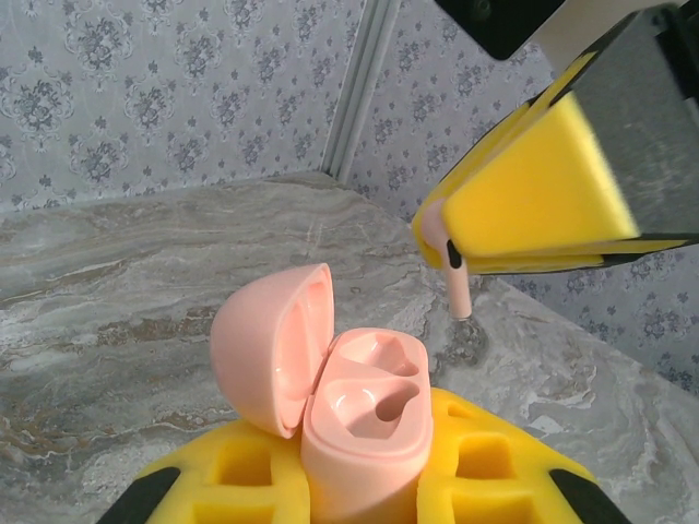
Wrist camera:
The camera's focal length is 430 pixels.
closest between the point at column 386, row 383 and the point at column 664, row 403: point at column 386, row 383
the point at column 203, row 432–the lid at column 268, row 349 distance (cm): 27.1
farther from lens, the point at column 202, row 421 or the lid at column 268, row 349: point at column 202, row 421
